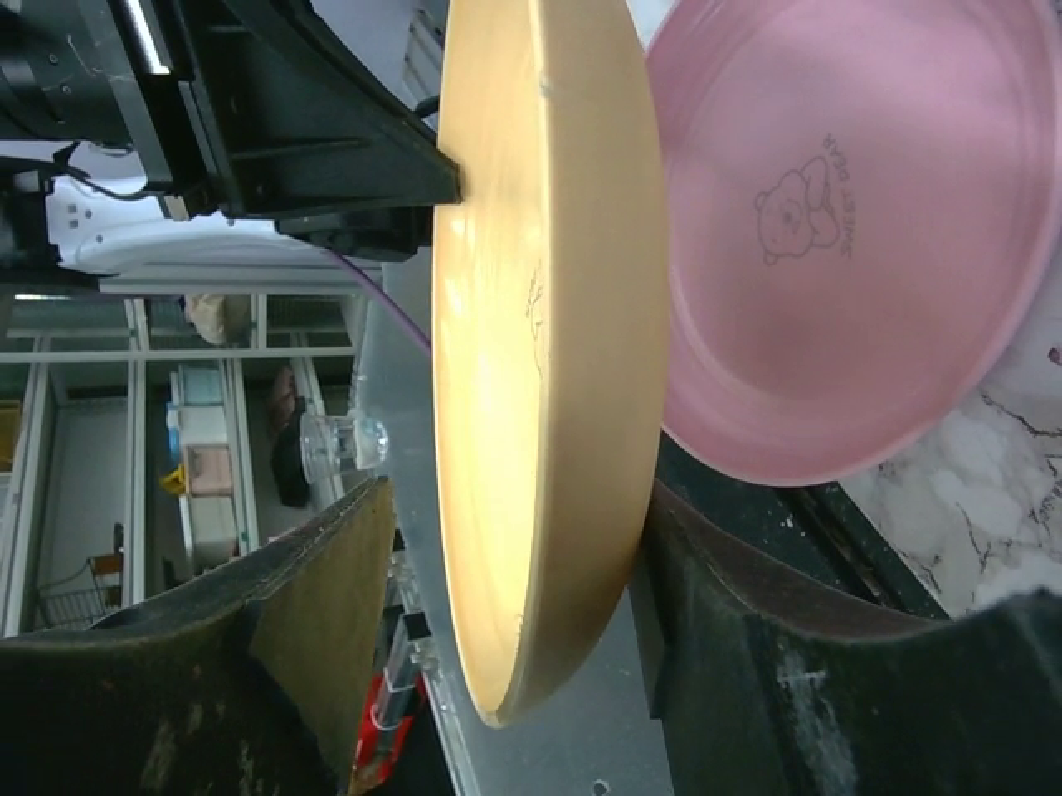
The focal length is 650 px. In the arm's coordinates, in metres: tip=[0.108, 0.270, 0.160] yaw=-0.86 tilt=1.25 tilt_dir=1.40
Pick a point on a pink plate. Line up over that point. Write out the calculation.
Pink plate: pixel (860, 148)
Spot straight below the gripper: (871, 450)
Gap right in the picture ≈ -0.013 m
Gap up in the picture ≈ 0.101 m
Picture right, in the arm's axes = (cos(yaw), sin(yaw)) = (cos(-0.86), sin(-0.86)) = (0.652, -0.758)
Picture up, in the arm's axes = (-sin(yaw), cos(yaw)) = (0.758, 0.652)
Move = gap right * picture right + gap up * picture up = -0.013 * (0.652, -0.758) + 0.101 * (0.758, 0.652) = (0.068, 0.076) m
New position = tip + move = (0.108, 0.270) + (0.068, 0.076) = (0.176, 0.346) m
Length of the move = sqrt(0.068^2 + 0.076^2) = 0.102 m
Lined up before moving (within 0.02 m)? 0.102 >= 0.02, so no
